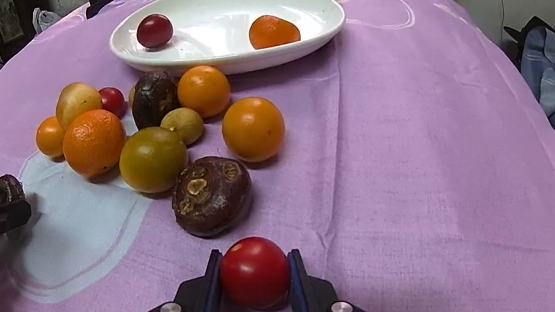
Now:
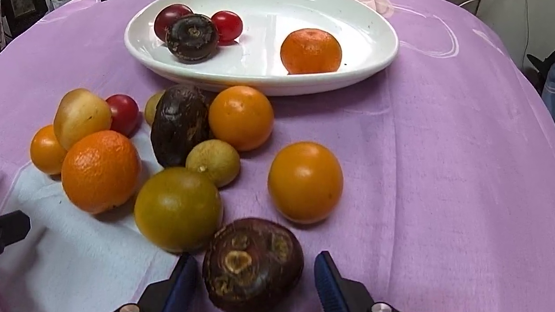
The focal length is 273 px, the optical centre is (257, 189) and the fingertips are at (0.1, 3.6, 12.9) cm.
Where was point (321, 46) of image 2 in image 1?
[272, 29]
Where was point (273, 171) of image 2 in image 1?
[225, 122]
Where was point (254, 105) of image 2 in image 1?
[211, 77]
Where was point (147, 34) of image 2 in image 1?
[129, 40]
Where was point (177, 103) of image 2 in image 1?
[150, 82]
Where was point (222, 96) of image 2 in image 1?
[186, 75]
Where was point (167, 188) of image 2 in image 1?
[143, 139]
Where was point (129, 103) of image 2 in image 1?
[116, 94]
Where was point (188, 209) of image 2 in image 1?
[157, 151]
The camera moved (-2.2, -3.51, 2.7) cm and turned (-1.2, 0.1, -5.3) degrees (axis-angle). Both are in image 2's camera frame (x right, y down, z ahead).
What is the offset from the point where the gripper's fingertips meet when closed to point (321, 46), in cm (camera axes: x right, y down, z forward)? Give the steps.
Match in image 1: (272, 29)
Lens distortion: too large to triangulate
Estimated depth: about 16.5 cm
Right of the camera: about 4.4 cm
Down from the camera: about -9.7 cm
Offset = (right, down, depth) - fingertips = (4.4, -9.7, 16.5) - (0.1, 3.6, 12.9) = (4.3, -13.3, 3.6) cm
Between the fingers? no
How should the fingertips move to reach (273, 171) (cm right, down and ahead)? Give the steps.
Match in image 1: (225, 122)
Lens distortion: small
Corrected for the turn = (225, 122) rotated by (1.2, -0.1, 5.3) degrees = (231, 113)
Disparity in y = 113 - 171 = -58 px
Pixels from centre = 113 - 189 = -76 px
Depth = (focal length * move down - pixels from centre * move ahead) / disparity = (273 * (-3.51) - (-76) * 2.7) / (-58) = (-958.23 - (-205.2)) / (-58) = -753.03 / (-58) = 13.0 cm
Right of the camera = (x - centre x) * depth / focal length = (273 - 257) * 13.0 / 273 = 0.8 cm
Down from the camera = (y - centre y) * depth / focal length = (171 - 189) * 13.0 / 273 = -0.9 cm
Offset = (right, down, depth) - fingertips = (0.8, -0.9, 13.0) - (0.1, 3.6, 12.9) = (0.7, -4.5, 0.1) cm
Between the fingers? no
